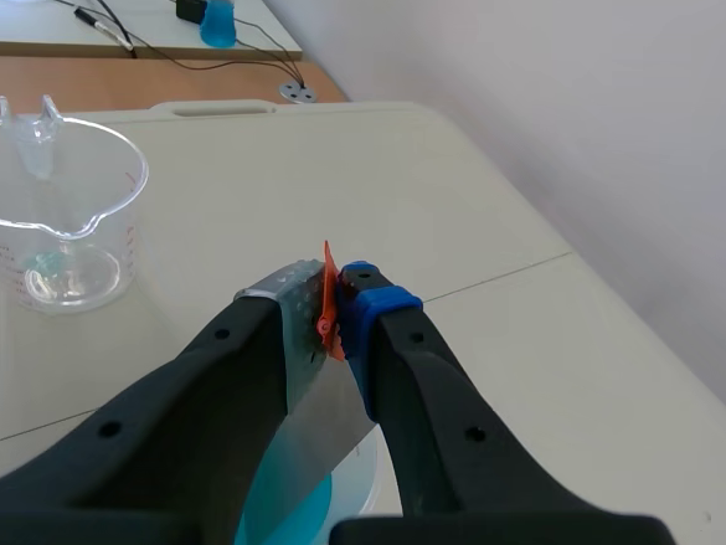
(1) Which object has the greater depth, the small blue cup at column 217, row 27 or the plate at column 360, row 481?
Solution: small blue cup
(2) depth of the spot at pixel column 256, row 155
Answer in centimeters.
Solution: 44.1
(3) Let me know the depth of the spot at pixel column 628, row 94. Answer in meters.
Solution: 0.541
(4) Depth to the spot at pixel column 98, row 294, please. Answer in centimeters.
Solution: 29.5
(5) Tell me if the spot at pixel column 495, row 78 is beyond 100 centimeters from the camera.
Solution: no
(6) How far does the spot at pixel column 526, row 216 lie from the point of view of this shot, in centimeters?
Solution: 49.9
